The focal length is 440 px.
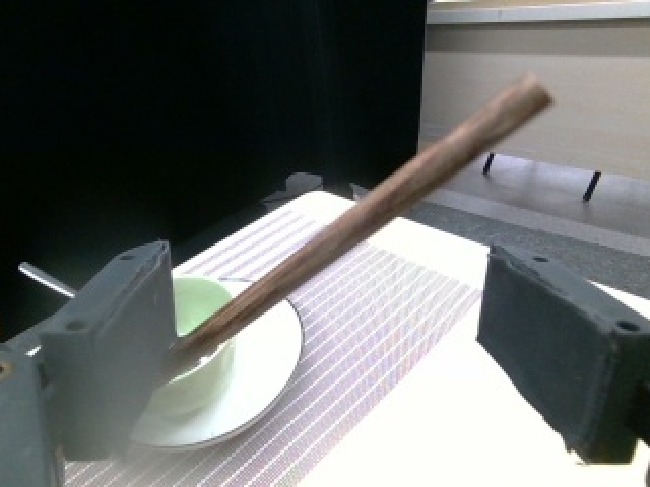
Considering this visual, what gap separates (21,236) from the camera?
3.541 ft

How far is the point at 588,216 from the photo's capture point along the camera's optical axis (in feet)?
5.401

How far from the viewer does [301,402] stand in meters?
0.348

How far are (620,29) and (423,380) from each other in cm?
127.1

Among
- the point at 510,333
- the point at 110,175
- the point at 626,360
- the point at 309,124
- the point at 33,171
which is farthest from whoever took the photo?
the point at 309,124

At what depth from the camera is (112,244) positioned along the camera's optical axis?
4.239 feet

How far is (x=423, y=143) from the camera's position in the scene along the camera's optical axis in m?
1.813

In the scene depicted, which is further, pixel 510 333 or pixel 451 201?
pixel 451 201

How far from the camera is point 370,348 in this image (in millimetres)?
388

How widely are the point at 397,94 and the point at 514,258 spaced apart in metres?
1.367

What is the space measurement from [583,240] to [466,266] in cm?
128.1

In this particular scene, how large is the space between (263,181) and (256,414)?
4.790 feet

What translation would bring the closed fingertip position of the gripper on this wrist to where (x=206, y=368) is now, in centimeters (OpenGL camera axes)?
(-8.1, -7.8, -18.4)

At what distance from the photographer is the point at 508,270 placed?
87mm

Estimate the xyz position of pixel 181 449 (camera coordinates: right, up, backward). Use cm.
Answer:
(-9.9, -14.3, -29.7)

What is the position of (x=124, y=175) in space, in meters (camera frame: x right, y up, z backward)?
(-0.591, 0.201, -1.255)

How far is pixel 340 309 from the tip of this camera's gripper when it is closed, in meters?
0.326

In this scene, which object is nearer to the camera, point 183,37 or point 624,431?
point 624,431

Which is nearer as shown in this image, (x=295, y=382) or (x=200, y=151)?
(x=295, y=382)

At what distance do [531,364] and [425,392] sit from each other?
28.0 cm

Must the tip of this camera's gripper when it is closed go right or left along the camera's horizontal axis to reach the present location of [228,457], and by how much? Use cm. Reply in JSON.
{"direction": "left", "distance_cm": 7.0}

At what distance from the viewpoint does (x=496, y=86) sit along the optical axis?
149.0 cm

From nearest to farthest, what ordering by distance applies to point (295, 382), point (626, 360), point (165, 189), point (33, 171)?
point (626, 360) → point (295, 382) → point (33, 171) → point (165, 189)

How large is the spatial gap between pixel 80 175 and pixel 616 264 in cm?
159.4

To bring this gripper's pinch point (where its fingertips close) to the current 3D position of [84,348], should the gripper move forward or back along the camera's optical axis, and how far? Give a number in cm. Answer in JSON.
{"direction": "back", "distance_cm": 5.7}

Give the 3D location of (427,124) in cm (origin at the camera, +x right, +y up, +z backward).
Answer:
(39.7, 46.5, -175.9)

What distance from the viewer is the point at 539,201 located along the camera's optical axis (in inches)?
69.34
